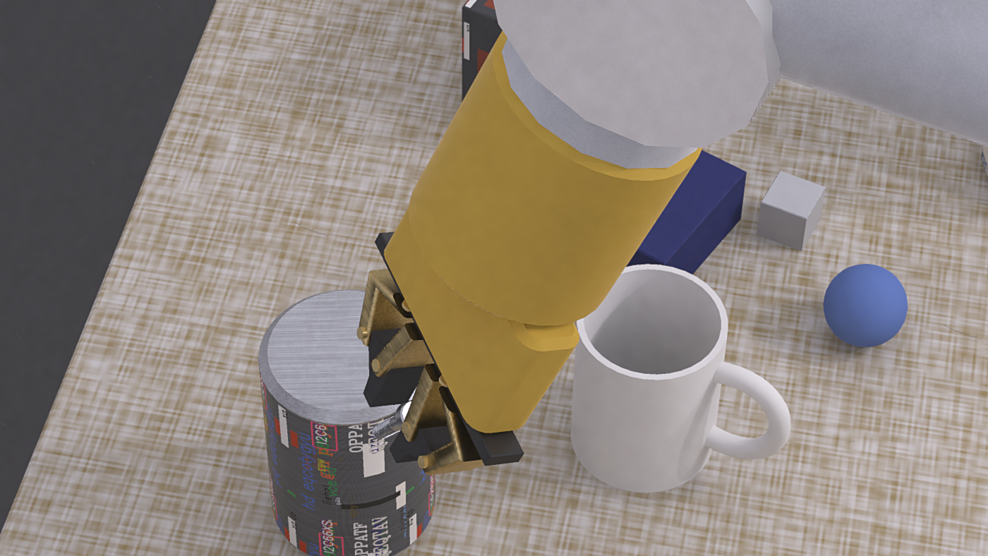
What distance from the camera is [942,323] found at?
1222mm

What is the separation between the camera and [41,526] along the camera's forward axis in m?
1.137

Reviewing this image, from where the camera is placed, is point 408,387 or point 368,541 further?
point 368,541

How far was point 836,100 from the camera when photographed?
132.2cm

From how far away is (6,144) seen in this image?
7.700 feet

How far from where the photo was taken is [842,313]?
1.188m

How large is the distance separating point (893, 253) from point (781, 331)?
0.258 ft

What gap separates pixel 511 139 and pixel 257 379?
0.432 m

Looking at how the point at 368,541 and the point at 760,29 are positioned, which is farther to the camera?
the point at 368,541

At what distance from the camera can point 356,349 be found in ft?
3.494

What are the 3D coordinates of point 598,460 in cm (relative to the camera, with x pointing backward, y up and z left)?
(-114.9, -8.3, -4.7)

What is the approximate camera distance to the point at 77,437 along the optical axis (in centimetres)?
117.1

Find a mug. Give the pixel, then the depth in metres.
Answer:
[660, 411], 1.108 metres

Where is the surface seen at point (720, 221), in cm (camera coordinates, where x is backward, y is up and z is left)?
(-124.0, 2.8, -11.1)

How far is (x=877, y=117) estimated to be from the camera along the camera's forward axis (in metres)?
1.314

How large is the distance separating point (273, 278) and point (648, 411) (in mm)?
225

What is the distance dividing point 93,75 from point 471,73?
118.5 cm

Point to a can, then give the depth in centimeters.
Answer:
(333, 439), 105.1 centimeters

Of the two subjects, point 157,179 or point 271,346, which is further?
point 157,179
